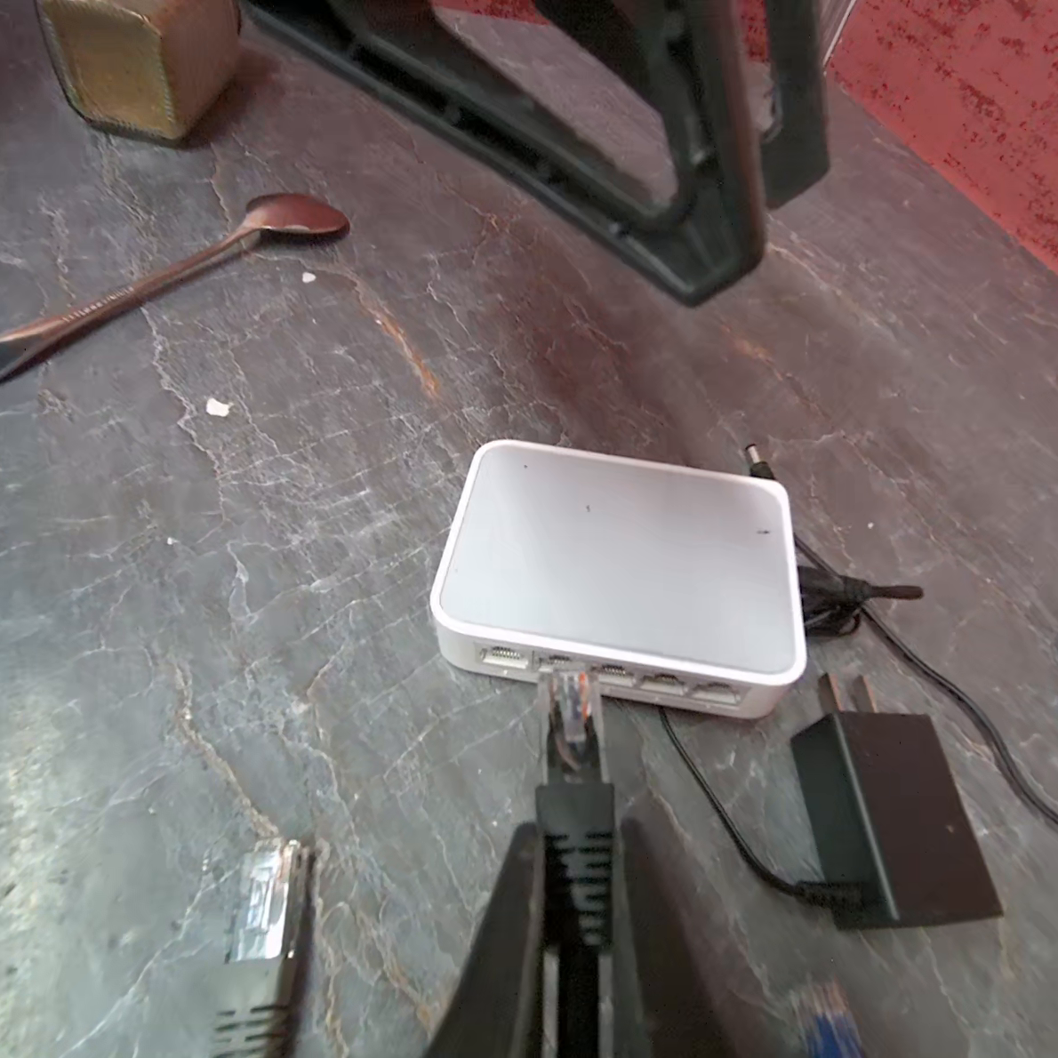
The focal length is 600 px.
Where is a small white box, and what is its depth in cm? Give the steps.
Pixel: (616, 568)
Edges: (444, 550), (799, 606)
Apparent size = sqrt((799 - 444)^2 + (606 - 550)^2) = 359 px
Real size ≈ 10.3 cm
Distance = focal length * real size / apparent size = 600 * 10.3 / 359 = 17.2 cm
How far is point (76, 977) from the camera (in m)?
0.12
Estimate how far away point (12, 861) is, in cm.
13.0
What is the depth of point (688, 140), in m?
0.08
